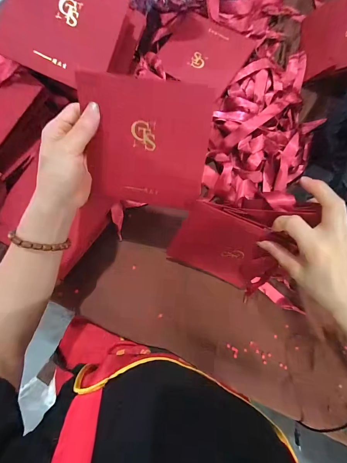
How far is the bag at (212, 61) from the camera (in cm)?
42.6
